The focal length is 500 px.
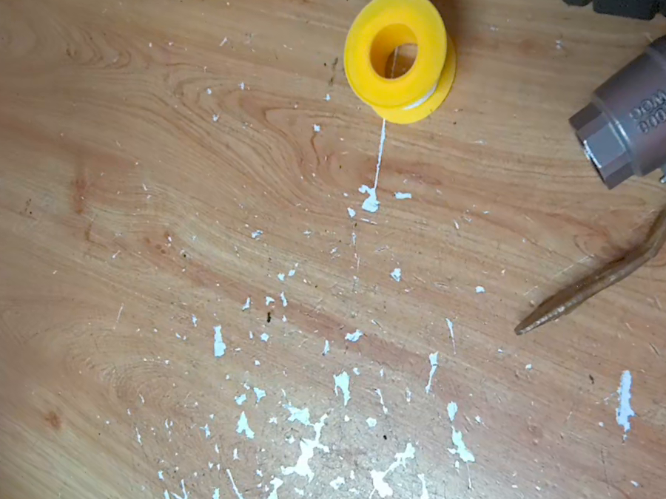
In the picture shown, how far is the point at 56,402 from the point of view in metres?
0.426

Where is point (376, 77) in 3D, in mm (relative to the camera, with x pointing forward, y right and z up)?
(279, 25, 85)

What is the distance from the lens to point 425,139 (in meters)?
0.290

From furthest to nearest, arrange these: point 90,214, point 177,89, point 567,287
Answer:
point 90,214
point 177,89
point 567,287

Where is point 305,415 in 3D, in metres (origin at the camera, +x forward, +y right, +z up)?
(0.316, -0.017, -0.099)

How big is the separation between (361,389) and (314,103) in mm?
169

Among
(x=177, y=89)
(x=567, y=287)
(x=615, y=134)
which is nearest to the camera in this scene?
(x=615, y=134)

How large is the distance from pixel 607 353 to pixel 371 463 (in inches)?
5.89

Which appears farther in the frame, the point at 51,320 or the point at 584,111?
the point at 51,320

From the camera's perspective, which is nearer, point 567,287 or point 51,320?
point 567,287

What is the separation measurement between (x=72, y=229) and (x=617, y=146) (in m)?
0.392

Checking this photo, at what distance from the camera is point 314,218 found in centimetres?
32.2

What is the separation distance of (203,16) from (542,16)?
228 mm

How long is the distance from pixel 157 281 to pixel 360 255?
0.528 feet

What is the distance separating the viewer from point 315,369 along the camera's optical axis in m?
0.315

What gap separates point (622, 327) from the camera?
23.1 cm

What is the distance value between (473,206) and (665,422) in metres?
0.143

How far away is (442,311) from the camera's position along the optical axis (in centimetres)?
27.7

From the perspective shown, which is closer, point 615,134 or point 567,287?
point 615,134

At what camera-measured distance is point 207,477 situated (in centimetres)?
34.9

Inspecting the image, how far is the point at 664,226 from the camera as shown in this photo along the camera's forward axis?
21.1 cm

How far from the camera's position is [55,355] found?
42.9 centimetres

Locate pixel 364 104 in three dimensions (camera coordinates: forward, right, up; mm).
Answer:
(310, 21, 80)
